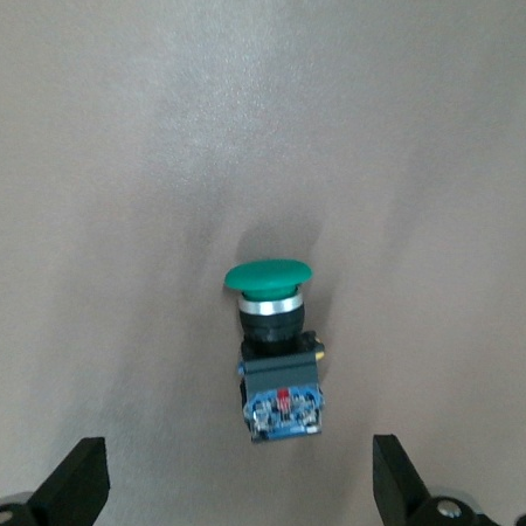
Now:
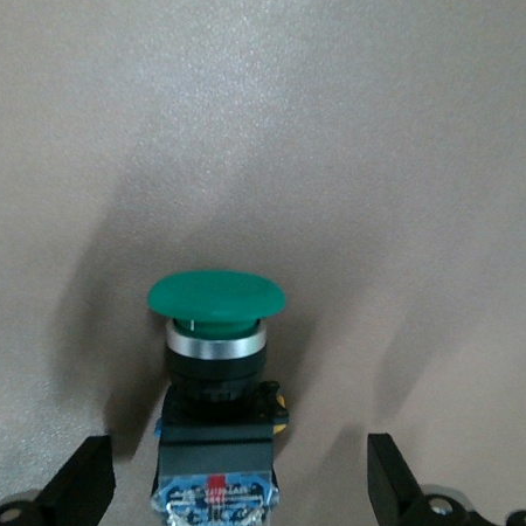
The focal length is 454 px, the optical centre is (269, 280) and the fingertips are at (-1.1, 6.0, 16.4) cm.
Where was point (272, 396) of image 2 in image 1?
[312, 339]
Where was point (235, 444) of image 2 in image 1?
[292, 368]
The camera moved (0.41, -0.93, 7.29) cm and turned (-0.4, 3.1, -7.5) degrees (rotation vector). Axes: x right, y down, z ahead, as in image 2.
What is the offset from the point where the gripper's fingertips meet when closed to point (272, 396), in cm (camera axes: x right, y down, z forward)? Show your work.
Match in image 1: (312, 339)
Lens distortion: small
Corrected for the turn = (312, 339) rotated by (0.4, -3.1, 7.5) degrees = (280, 339)
Disparity in y = 339 − 396 = -57 px
Pixels from centre = 339 − 280 = 59 px
Depth = (focal length × move down − pixels from centre × move ahead) / disparity = (454 × (-0.93) − 59 × 7.29) / (-57) = (-422.22 − 430.11) / (-57) = -852.33 / (-57) = 15.0 cm
Right of the camera = (x − centre x) × depth / focal length = (272 − 269) × 15.0 / 454 = 0.1 cm
Down from the camera = (y − centre y) × depth / focal length = (396 − 280) × 15.0 / 454 = 3.8 cm
Offset = (right, down, depth) − fingertips = (0.1, 3.8, 15.0) − (-1.1, 6.0, 16.4) = (1.2, -2.2, -1.4) cm
Is that point where the fingertips would close? no
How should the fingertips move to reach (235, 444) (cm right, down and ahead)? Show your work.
Match in image 1: (292, 368)
Lens distortion: small
Corrected for the turn = (292, 368) rotated by (0.4, -3.1, 7.5) degrees = (256, 365)
Disparity in y = 365 − 444 = -79 px
Pixels from centre = 365 − 280 = 85 px
Depth = (focal length × move down − pixels from centre × move ahead) / disparity = (454 × (-0.93) − 85 × 7.29) / (-79) = (-422.22 − 619.65) / (-79) = -1041.87 / (-79) = 13.2 cm
Right of the camera = (x − centre x) × depth / focal length = (235 − 269) × 13.2 / 454 = -1.0 cm
Down from the camera = (y − centre y) × depth / focal length = (444 − 280) × 13.2 / 454 = 4.8 cm
Offset = (right, down, depth) − fingertips = (-1.0, 4.8, 13.2) − (-1.1, 6.0, 16.4) = (0.1, -1.2, -3.2) cm
Is that point where the fingertips would close? maybe
